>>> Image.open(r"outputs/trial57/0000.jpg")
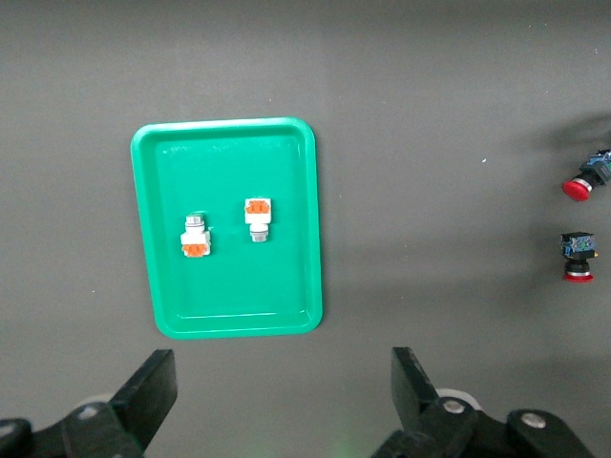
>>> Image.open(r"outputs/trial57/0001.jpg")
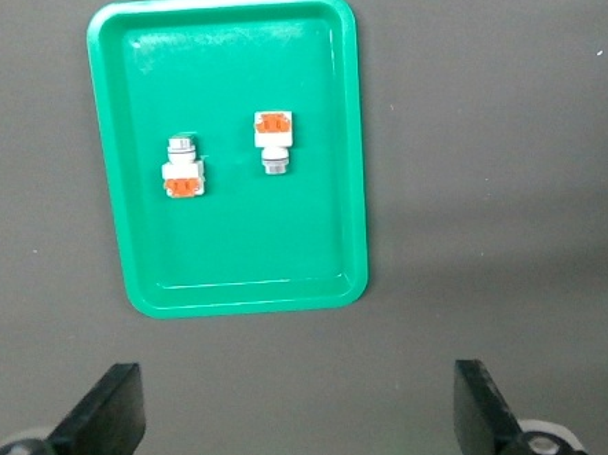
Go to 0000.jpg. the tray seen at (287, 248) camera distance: 0.59m.
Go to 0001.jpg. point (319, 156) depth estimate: 0.57m.
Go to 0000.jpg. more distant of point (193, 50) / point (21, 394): Point (21, 394).
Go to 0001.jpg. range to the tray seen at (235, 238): 0.60m.
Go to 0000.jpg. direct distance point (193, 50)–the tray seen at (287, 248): 0.32m.
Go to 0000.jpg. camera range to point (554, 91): 0.55m.
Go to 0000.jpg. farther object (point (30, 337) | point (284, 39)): Point (30, 337).
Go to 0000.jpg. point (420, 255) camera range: 0.59m.
